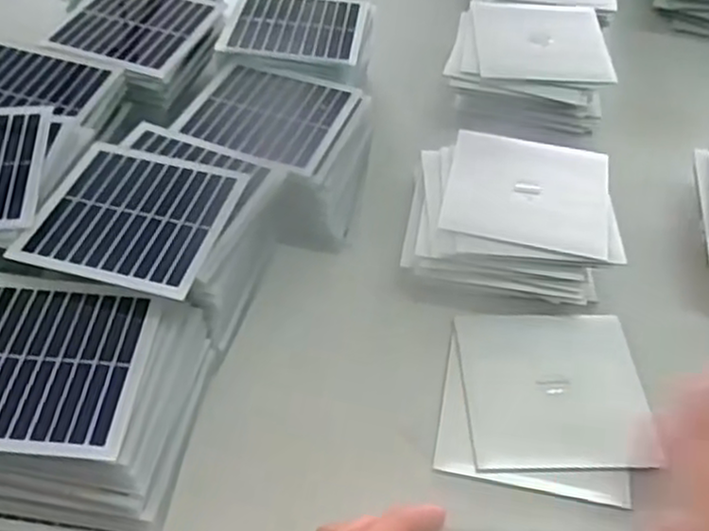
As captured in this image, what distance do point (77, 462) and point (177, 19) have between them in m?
0.323

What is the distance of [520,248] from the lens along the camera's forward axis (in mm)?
402

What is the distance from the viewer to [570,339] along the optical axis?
0.399 meters

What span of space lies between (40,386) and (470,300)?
0.218 m

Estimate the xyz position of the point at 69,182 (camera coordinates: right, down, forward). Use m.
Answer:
(-0.148, -0.043, 0.393)

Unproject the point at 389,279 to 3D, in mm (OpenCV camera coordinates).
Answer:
(19, 8, 423)

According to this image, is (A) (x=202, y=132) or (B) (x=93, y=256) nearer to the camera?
(B) (x=93, y=256)

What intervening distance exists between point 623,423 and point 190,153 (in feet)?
0.871

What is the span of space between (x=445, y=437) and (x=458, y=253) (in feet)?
0.325

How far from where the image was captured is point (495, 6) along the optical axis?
55.8cm

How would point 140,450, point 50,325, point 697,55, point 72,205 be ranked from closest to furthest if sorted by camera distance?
point 140,450 → point 50,325 → point 72,205 → point 697,55

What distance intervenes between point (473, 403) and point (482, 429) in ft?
0.047

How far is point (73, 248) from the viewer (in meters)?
0.363

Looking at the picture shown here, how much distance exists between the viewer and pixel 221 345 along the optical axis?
37.8 centimetres

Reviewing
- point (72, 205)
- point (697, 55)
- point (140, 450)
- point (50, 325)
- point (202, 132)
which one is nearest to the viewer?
point (140, 450)

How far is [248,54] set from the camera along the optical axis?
1.618 ft

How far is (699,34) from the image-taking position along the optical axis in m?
0.613

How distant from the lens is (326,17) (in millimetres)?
523

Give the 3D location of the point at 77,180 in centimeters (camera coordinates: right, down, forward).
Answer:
(-14.4, -4.4, 39.4)

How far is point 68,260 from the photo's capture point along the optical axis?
35.8 centimetres

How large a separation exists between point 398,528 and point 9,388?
0.174 m

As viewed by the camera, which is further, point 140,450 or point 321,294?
point 321,294
